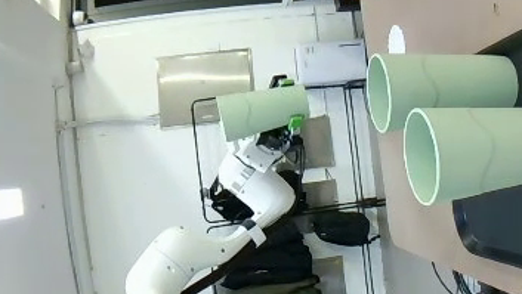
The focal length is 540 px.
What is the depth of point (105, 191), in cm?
397.4
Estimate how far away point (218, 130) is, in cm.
416.2
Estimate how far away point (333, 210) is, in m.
4.06
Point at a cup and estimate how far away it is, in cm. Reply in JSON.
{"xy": [402, 83], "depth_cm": 53.3}
